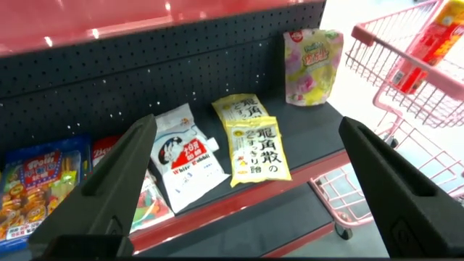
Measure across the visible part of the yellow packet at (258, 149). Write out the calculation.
Actual size: about 12.1 cm
Edges: (230, 153), (282, 147)
Apparent size = sqrt((282 - 230)^2 + (153 - 147)^2) = 52 px
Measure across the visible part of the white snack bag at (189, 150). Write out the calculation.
Actual size: about 12.1 cm
Edges: (158, 169), (206, 141)
Apparent size = sqrt((206 - 158)^2 + (169 - 141)^2) = 56 px
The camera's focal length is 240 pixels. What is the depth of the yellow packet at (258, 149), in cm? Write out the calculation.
Depth = focal length * actual size / apparent size = 240 * 12.1 / 52 = 55.8 cm
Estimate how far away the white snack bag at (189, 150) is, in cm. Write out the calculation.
Depth = focal length * actual size / apparent size = 240 * 12.1 / 56 = 51.9 cm
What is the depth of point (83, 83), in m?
0.515
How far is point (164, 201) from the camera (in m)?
0.486
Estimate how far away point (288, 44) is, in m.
0.605
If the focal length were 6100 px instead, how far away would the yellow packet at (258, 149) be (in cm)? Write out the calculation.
Depth = focal length * actual size / apparent size = 6100 * 12.1 / 52 = 1419.4 cm
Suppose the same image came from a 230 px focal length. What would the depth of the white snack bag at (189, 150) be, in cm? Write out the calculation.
Depth = focal length * actual size / apparent size = 230 * 12.1 / 56 = 49.7 cm
